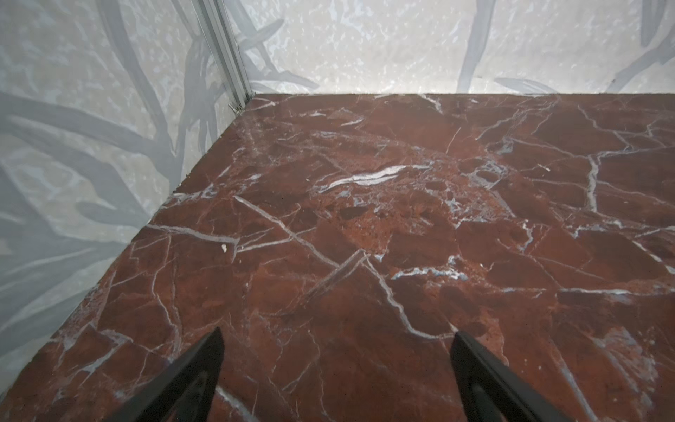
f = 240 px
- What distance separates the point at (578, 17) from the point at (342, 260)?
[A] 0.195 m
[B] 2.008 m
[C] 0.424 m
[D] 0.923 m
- [C]
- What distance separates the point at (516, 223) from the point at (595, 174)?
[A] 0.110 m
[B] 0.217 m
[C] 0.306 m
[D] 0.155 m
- [A]
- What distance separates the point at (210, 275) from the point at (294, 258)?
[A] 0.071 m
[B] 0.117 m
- [A]
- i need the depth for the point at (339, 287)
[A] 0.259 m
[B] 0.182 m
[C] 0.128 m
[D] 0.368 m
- [B]
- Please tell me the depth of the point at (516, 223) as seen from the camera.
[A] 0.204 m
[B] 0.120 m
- [A]
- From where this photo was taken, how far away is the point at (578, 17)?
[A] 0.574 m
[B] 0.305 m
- [B]
